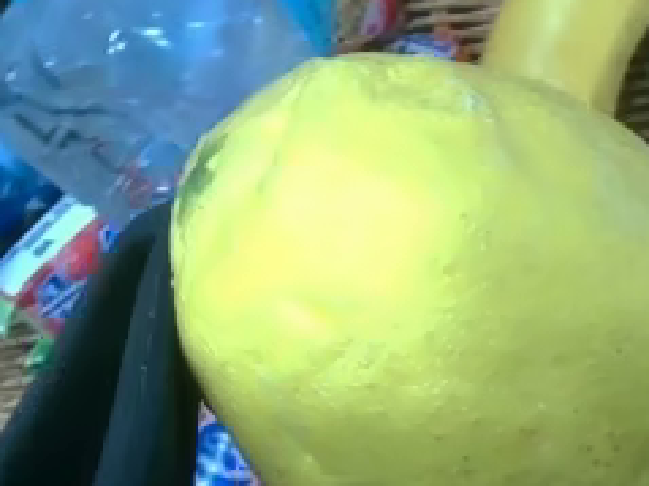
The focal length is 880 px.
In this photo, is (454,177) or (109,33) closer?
(454,177)

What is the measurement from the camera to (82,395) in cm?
9.4

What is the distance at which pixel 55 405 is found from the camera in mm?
91

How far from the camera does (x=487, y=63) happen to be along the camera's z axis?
0.218 meters

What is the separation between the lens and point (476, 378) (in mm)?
83

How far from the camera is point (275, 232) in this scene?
0.088 m

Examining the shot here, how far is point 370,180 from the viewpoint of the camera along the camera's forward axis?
0.086 m

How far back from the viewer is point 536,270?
8.3 cm

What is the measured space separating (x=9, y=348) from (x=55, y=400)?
0.485ft

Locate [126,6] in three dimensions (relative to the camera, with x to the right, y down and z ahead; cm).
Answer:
(-3.5, -4.2, 16.2)

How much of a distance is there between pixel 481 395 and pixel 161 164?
11.5cm

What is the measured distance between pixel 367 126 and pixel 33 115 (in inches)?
4.22

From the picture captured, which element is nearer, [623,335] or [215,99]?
[623,335]

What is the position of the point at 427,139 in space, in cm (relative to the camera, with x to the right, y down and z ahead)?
(1.0, -1.0, 8.7)

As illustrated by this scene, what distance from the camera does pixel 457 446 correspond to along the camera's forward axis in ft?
0.277

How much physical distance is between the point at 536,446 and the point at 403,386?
0.048 ft

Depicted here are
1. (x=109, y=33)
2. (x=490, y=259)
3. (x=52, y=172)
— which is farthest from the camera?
(x=52, y=172)

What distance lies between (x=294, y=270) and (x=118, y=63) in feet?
0.304

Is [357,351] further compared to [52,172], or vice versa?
[52,172]

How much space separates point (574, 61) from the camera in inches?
8.20

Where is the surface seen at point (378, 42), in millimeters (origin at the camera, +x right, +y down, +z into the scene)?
(15, -54, 238)

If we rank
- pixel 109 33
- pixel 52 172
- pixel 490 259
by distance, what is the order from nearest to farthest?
pixel 490 259 < pixel 109 33 < pixel 52 172
